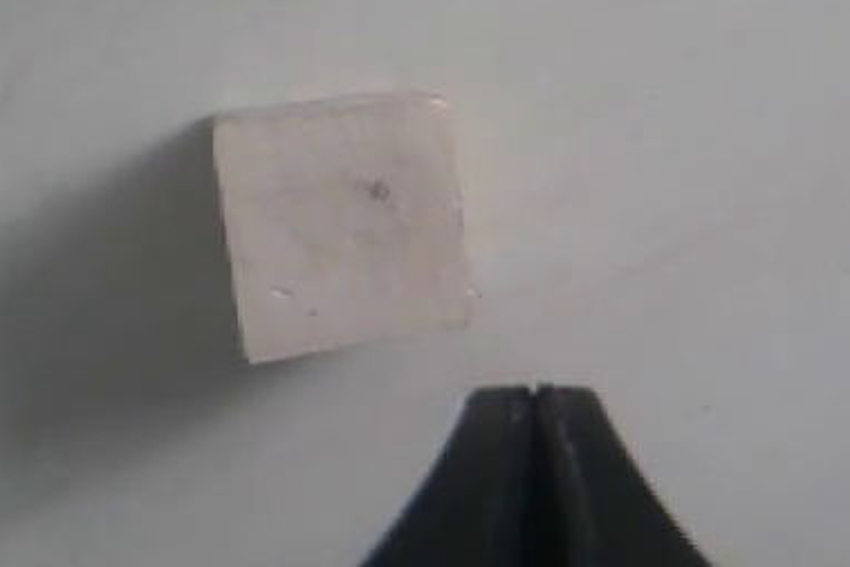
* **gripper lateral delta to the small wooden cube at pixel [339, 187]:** Left: 33 millimeters.
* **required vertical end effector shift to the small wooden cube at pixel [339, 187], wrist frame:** Up: 6 millimeters.
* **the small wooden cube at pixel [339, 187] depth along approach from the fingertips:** 69 millimeters.
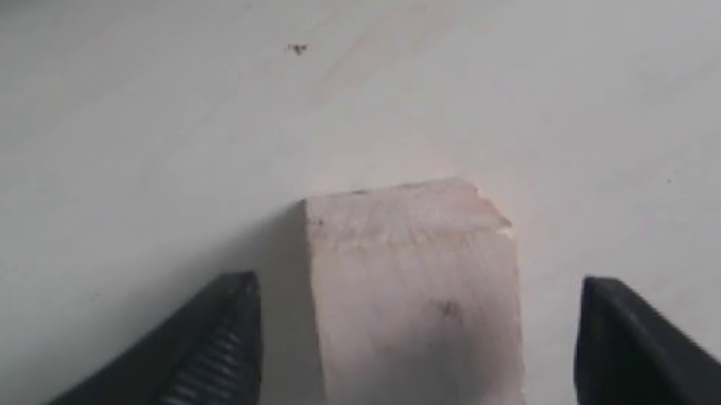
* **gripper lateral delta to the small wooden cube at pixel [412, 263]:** Left: 3 millimeters.
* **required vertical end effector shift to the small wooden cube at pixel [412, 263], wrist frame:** Up: 5 millimeters.
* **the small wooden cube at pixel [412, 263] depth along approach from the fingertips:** 13 millimeters.
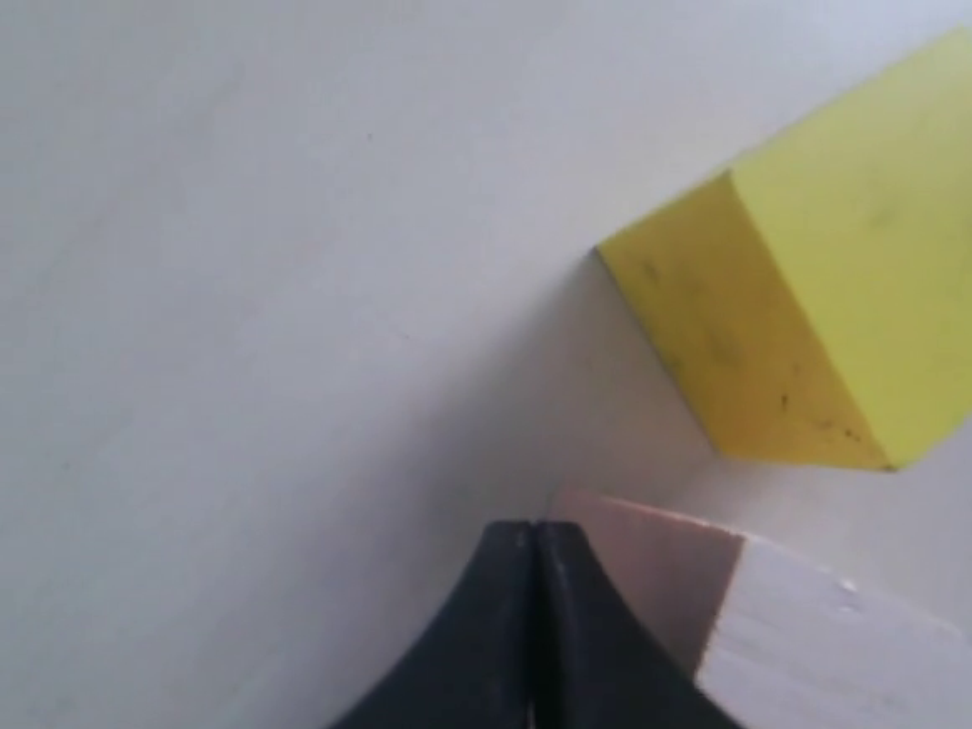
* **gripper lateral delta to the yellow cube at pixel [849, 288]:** Right: 53 millimeters.
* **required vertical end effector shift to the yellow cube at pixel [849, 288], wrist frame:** Up: 34 millimeters.
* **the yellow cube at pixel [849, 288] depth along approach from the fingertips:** 38 millimeters.
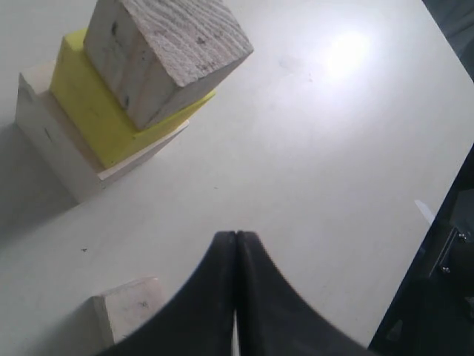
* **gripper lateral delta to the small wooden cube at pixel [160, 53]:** Left: 31 millimeters.
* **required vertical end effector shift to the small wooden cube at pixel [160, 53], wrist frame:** Up: 61 millimeters.
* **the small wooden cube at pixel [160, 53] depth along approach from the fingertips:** 48 millimeters.
